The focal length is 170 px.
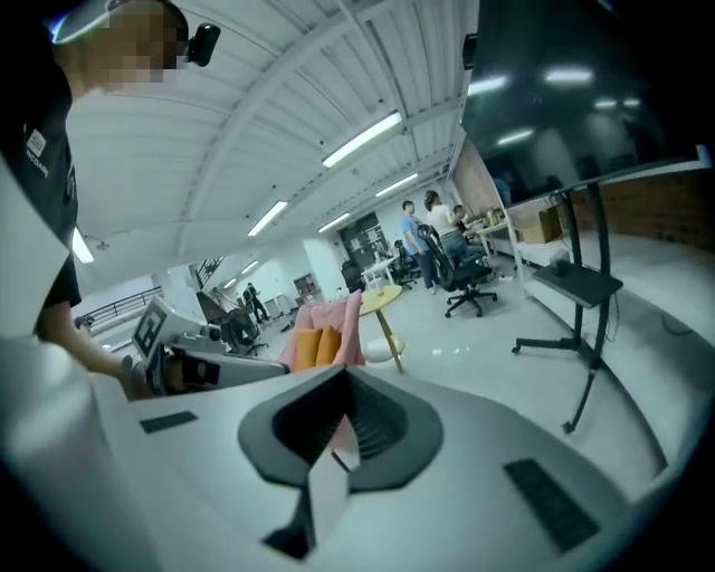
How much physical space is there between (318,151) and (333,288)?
3037 millimetres

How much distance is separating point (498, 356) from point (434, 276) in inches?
77.89

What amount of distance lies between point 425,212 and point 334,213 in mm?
2511

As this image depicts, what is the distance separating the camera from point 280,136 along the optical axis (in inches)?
62.71

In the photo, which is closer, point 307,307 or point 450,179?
point 307,307

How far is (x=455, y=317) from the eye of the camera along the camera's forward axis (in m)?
1.73

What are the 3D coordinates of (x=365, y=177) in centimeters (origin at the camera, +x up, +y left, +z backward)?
(253.0, -35.1, -350.9)

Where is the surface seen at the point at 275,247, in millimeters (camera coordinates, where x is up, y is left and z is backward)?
(1087, 2100, -4437)

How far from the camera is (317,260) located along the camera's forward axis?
4322 millimetres

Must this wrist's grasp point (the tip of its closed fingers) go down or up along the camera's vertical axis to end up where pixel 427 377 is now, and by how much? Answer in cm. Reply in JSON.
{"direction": "down", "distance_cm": 64.2}

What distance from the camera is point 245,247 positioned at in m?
3.84

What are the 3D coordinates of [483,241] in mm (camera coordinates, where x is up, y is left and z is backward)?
(718, -2133, -2274)

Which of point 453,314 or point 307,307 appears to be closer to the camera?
point 307,307

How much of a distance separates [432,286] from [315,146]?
2914 mm

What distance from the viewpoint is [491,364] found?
92.7 centimetres

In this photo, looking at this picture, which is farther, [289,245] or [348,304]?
[289,245]

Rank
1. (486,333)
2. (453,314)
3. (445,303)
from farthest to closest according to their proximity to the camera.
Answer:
1. (445,303)
2. (453,314)
3. (486,333)

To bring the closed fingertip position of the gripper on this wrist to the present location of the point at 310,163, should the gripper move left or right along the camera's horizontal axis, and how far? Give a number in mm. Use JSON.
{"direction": "left", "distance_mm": 655}

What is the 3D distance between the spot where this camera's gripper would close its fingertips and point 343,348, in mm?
698

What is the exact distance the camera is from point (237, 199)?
2313 mm

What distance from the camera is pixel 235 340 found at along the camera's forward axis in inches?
114.01

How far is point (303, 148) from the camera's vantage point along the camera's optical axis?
77.09 inches

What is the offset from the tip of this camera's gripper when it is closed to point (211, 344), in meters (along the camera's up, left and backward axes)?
(-0.017, 0.161, -0.058)

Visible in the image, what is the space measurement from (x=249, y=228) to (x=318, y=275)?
200.5 centimetres

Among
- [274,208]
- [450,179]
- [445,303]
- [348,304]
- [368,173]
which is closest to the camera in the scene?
[348,304]

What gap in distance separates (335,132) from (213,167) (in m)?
1.64

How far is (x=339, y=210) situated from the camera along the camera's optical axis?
4286mm
